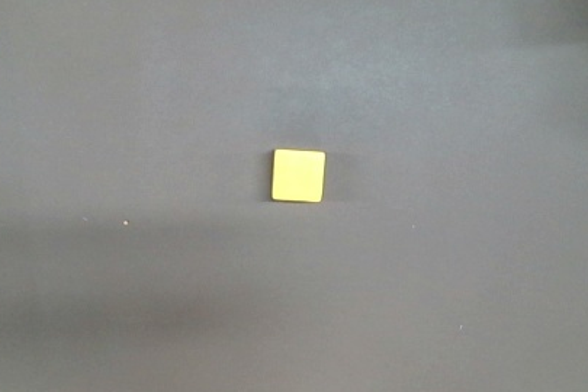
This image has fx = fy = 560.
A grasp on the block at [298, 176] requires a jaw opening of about 5.2 cm.
